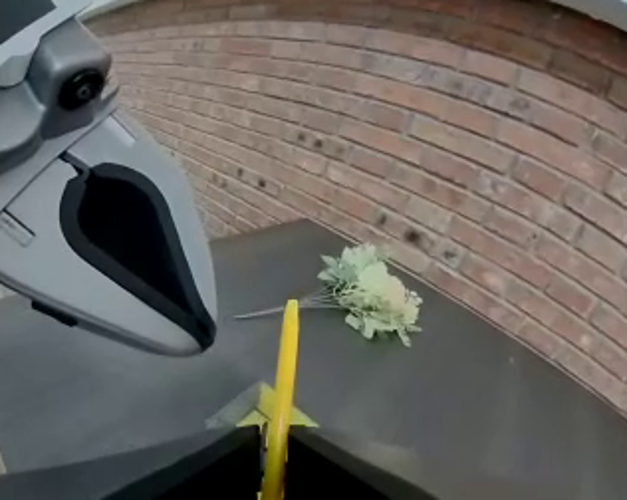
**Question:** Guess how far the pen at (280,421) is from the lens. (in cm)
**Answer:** 10.4 centimeters.

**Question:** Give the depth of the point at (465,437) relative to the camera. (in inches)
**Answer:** 13.6 inches.

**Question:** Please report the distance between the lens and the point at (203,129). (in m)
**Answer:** 1.084 meters.

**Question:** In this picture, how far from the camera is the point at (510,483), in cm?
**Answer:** 29.2 centimeters.

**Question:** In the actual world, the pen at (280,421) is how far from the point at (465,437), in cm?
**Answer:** 38.0 centimeters.

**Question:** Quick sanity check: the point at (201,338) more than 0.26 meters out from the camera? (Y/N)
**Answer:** N.

